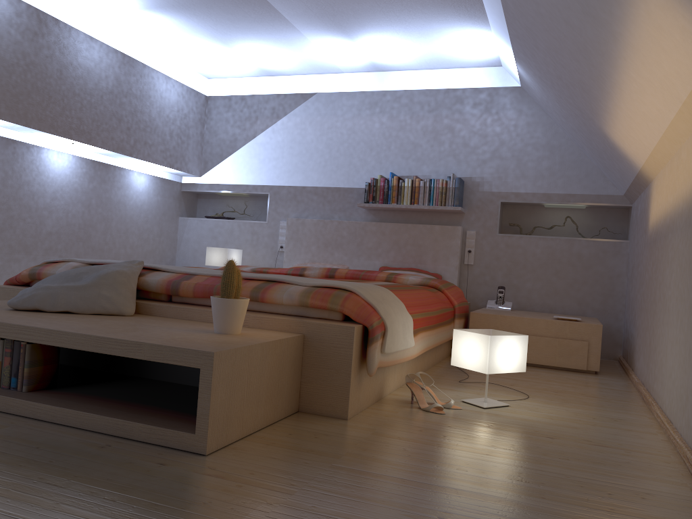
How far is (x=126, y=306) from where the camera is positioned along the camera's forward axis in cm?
252

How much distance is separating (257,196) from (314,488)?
4.90m

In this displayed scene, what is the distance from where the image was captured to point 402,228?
5263 millimetres

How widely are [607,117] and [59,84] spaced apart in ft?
12.3

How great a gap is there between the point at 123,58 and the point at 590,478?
4706mm

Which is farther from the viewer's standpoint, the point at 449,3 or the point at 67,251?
the point at 67,251

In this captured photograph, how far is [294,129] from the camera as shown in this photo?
5775 mm

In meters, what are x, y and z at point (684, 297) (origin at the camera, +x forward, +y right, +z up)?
(2.38, 1.34, -0.15)

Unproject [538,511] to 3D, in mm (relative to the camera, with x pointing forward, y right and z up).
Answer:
(1527, 492, -643)

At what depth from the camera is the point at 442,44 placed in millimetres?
4718

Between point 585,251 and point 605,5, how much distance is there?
9.51 feet

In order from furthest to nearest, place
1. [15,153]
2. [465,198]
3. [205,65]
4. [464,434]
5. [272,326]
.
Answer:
[205,65] → [465,198] → [15,153] → [272,326] → [464,434]

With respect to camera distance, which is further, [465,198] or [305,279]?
[465,198]

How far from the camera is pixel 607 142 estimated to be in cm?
388

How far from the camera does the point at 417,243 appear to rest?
205 inches

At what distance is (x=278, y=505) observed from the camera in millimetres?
1442

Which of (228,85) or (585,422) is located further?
(228,85)

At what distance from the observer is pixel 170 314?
2.58 metres

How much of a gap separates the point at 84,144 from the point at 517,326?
11.6 ft

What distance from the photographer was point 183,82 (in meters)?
5.75

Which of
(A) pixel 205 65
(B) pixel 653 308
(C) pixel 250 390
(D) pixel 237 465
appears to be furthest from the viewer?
(A) pixel 205 65

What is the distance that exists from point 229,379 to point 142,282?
42.7 inches

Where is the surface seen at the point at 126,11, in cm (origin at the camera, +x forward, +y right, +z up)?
(454, -167, 188)
